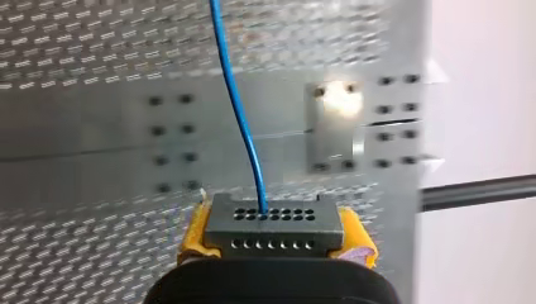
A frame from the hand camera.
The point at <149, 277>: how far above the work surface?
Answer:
0.0 cm
